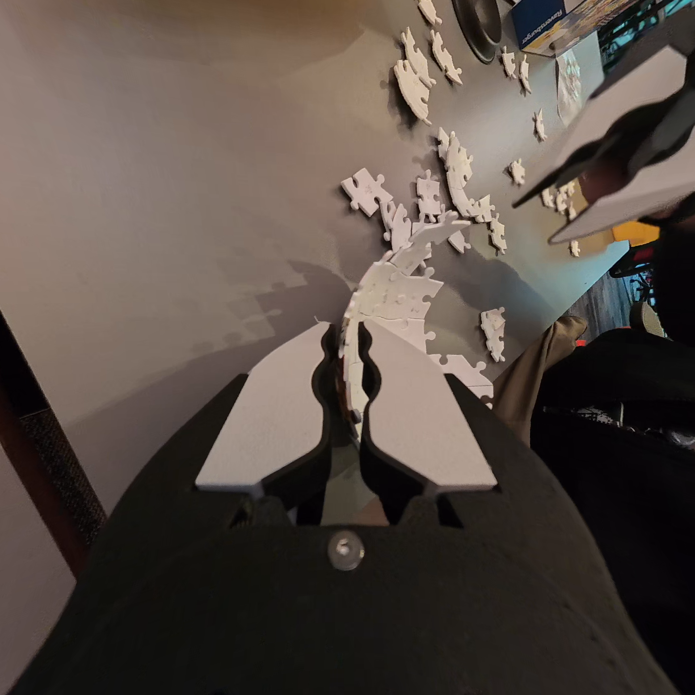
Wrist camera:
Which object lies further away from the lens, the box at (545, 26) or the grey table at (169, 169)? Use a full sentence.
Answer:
Of the box at (545, 26) and the grey table at (169, 169), the more remote from the camera is the box.
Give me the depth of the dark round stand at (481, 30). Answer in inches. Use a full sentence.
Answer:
The dark round stand at (481, 30) lies at roughly 11.2 inches from the camera.
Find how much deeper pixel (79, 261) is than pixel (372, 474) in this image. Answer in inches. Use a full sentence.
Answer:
The range offset of pixel (79, 261) beyond pixel (372, 474) is 1.1 inches.
